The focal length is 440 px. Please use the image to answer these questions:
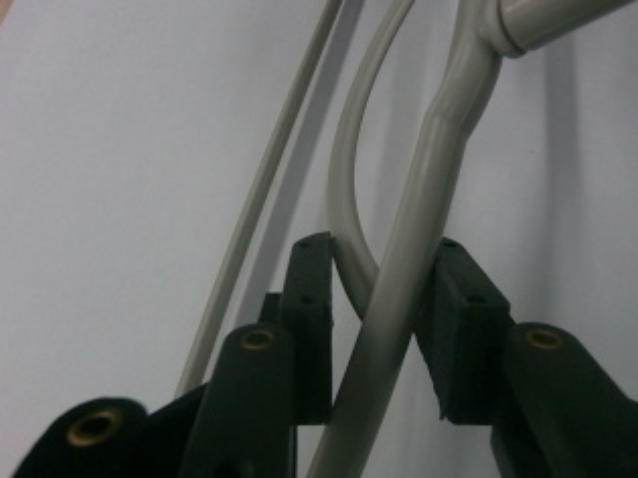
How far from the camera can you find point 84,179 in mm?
247

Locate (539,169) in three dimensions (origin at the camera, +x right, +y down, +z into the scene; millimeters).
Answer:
(74, -23, 143)

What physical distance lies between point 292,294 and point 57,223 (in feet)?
0.689

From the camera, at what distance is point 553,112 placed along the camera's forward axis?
14.9 centimetres

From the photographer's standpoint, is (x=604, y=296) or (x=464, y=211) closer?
(x=604, y=296)

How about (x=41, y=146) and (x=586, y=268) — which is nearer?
(x=586, y=268)

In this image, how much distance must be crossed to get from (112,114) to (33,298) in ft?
0.363

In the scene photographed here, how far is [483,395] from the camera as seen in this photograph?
0.250 ft

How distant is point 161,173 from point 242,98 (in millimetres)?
55

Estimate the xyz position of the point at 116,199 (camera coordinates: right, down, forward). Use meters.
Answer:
(-0.103, -0.020, 0.228)

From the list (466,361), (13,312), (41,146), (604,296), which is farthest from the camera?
(41,146)

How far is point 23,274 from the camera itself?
23.6cm

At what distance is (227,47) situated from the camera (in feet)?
0.786

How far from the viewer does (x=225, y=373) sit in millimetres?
64

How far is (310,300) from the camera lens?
80 millimetres

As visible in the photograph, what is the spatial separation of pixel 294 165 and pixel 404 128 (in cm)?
4.8

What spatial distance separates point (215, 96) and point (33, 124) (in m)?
0.149

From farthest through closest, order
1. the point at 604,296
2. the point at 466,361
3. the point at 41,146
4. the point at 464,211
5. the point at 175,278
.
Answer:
1. the point at 41,146
2. the point at 175,278
3. the point at 464,211
4. the point at 604,296
5. the point at 466,361

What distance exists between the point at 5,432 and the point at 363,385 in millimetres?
193

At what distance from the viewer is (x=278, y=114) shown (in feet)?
0.669

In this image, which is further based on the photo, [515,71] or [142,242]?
[142,242]

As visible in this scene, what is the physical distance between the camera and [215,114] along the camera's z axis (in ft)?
0.729

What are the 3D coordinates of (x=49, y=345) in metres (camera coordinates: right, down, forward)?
(-0.124, 0.049, 0.207)
